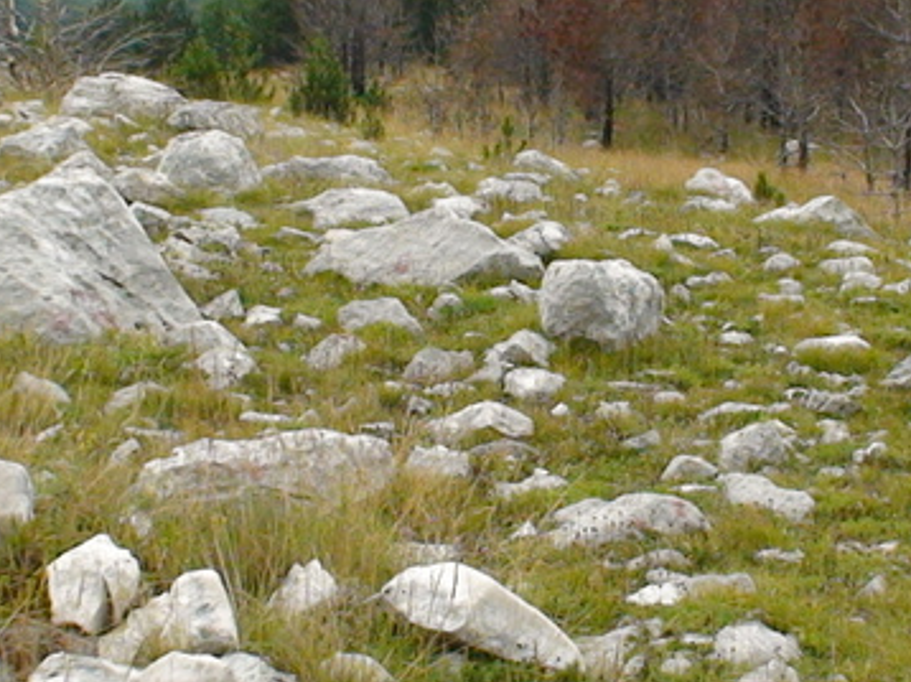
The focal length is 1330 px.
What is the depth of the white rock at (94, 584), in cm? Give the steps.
Edge pixels: (94, 535), (94, 635)
Physical span ≈ 28.8 cm
Span in pixels = 635 - 535 = 100 px
Distance from the camera = focal length · physical span / span in pixels = 1330 · 28.8 / 100 = 383.0 cm
